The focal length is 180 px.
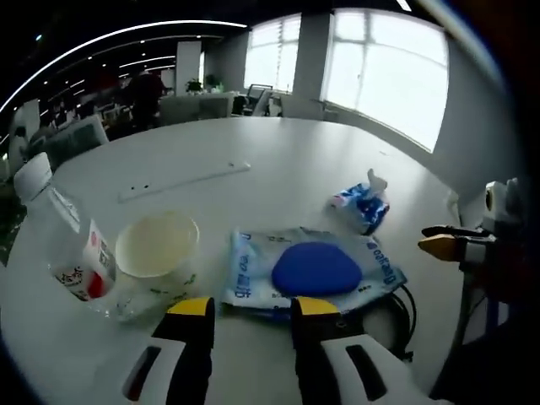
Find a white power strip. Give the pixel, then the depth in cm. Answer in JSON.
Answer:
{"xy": [182, 180], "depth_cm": 32.7}

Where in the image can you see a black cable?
[400,315]

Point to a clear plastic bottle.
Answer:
[61, 245]

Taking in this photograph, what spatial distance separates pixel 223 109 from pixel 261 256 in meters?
1.03

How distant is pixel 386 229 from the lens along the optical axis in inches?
10.09

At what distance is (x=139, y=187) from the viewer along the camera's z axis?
307 millimetres

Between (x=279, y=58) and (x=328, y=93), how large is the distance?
136.7cm

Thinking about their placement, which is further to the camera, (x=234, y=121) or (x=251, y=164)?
(x=234, y=121)

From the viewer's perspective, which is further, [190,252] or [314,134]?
[314,134]

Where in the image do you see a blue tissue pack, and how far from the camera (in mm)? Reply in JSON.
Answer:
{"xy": [362, 201], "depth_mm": 289}

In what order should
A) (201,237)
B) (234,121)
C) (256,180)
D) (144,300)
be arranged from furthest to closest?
(234,121), (256,180), (201,237), (144,300)

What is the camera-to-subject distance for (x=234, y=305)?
6.14 inches

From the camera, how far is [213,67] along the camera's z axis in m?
3.87

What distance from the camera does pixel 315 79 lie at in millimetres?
2200

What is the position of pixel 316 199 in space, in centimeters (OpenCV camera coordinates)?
(9.0, -2.2, 30.3)

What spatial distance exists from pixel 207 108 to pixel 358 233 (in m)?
1.04

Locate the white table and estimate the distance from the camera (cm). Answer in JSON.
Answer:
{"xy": [279, 160], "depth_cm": 40.3}

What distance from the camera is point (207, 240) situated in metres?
0.23

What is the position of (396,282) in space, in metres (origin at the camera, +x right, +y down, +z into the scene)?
(0.150, 0.080, 0.153)

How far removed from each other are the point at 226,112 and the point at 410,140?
2.00 m

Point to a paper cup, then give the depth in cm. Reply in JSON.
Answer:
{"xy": [157, 246], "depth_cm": 12.8}

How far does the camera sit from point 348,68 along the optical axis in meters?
1.73

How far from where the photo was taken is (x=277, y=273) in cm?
17.6
